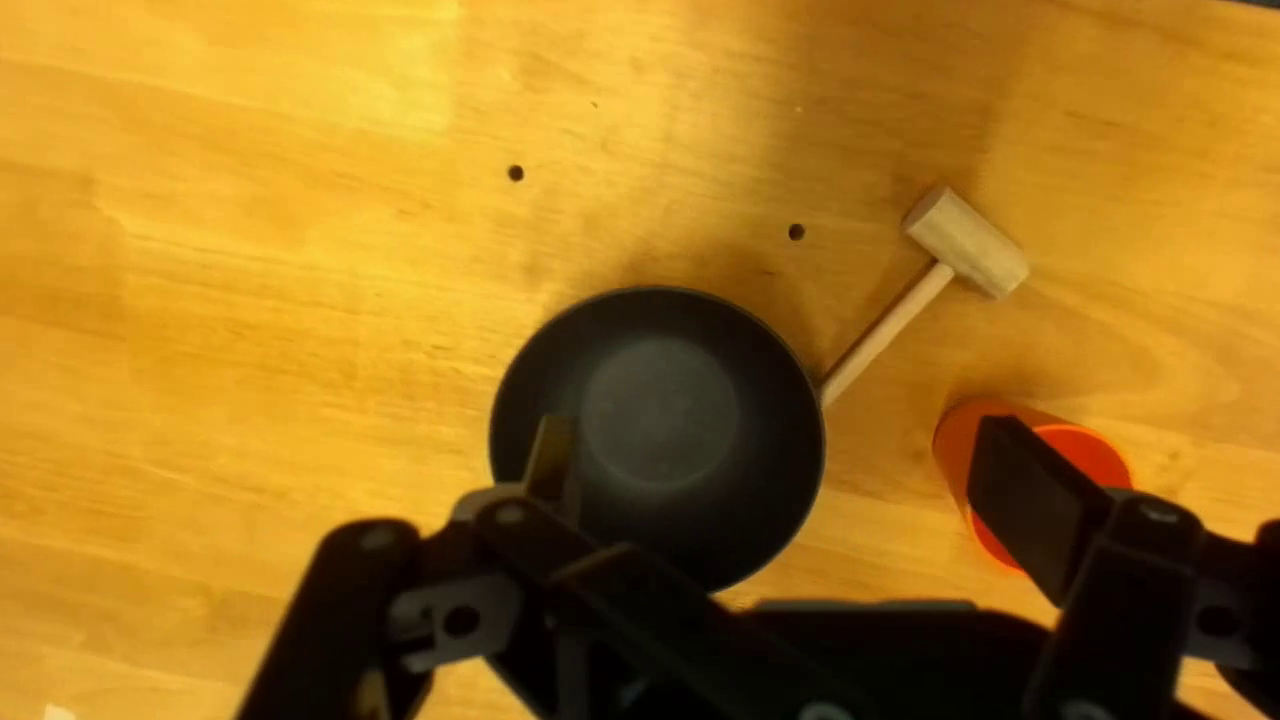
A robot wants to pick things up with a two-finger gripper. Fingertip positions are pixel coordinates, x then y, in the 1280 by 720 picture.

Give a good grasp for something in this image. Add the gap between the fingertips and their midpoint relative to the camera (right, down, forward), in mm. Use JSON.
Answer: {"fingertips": [[702, 385], [747, 269]], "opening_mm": 65, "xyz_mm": [42, -18, 382]}

